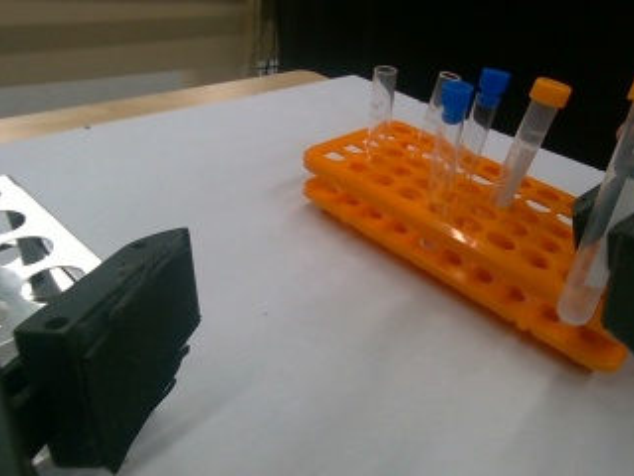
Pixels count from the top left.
Q1. Does pixel (609, 125) lie farther from the camera than the orange rack at pixel (490, 238)? Answer in JSON.
A1. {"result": true}

Q2. If you stretched a string from pixel (179, 36) straight to the orange rack at pixel (490, 238), how long would it be, in millimeters? Answer in JSON.
A2. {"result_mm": 1731}

Q3. quick q: pixel (84, 235) under 200 millimetres from the cam? Answer in JSON.
A3. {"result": false}

Q4. How far does the camera sit from pixel (203, 201), in millimeters? Answer in JSON.
A4. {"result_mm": 340}

Q5. Which of pixel (6, 326) and pixel (306, 116) is at the greater distance from the camera? Answer in JSON.
A5. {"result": "pixel (306, 116)"}

